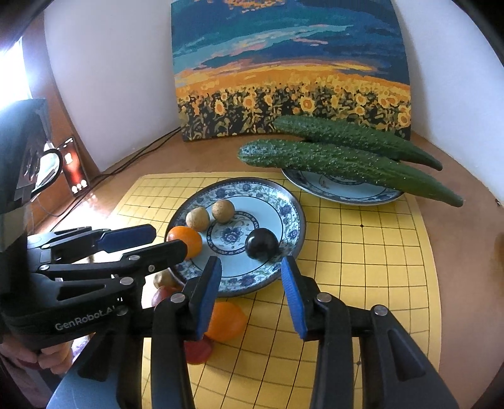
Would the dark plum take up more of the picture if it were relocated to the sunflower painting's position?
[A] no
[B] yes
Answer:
[A] no
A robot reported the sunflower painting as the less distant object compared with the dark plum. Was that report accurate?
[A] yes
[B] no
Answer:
[B] no
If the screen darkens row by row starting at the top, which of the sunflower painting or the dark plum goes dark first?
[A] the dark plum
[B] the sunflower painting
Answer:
[B] the sunflower painting
